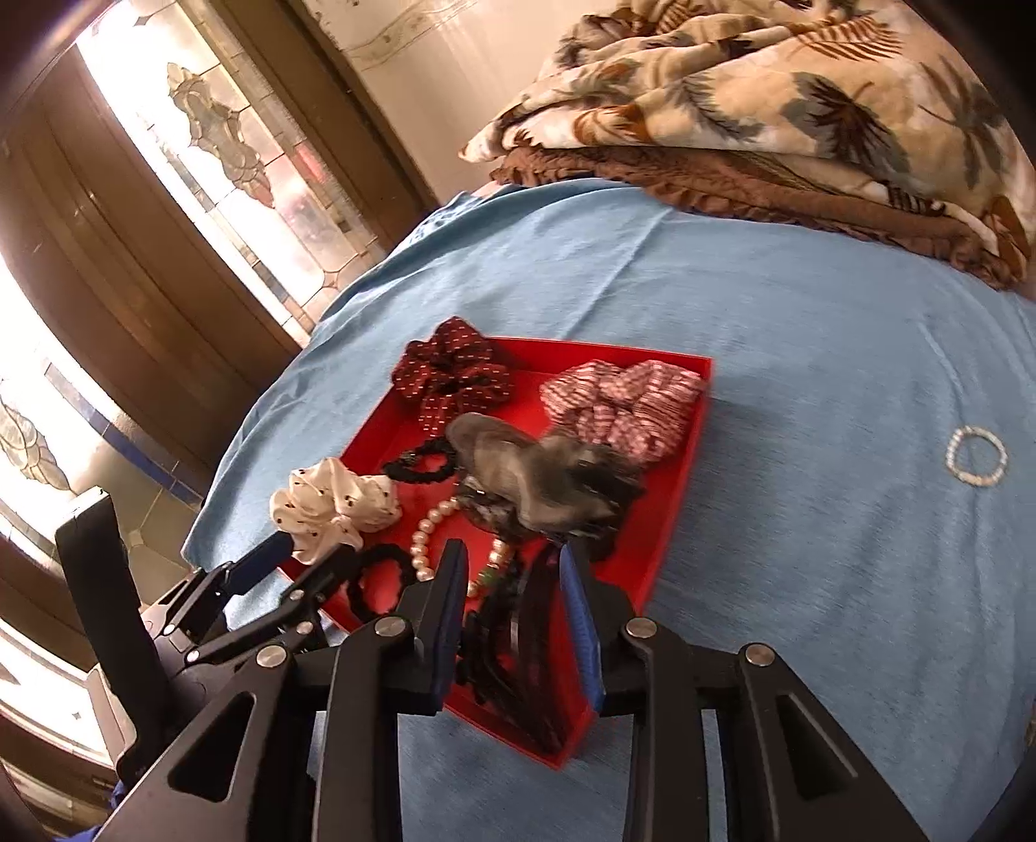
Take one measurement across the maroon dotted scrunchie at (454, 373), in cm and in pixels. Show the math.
Real size ≈ 8.2 cm
Opposite edges: (407, 402), (497, 348)
Size in the image = √((497 − 407)² + (402 − 348)²) = 105 px
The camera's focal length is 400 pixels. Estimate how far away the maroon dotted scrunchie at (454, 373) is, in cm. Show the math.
Distance = focal length × real size / size in the image = 400 × 8.2 / 105 = 31.2 cm
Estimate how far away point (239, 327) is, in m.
0.744
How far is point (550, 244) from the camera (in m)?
0.446
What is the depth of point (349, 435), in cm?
36.3
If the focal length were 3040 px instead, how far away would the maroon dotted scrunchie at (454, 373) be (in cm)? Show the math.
Distance = focal length × real size / size in the image = 3040 × 8.2 / 105 = 237.4 cm
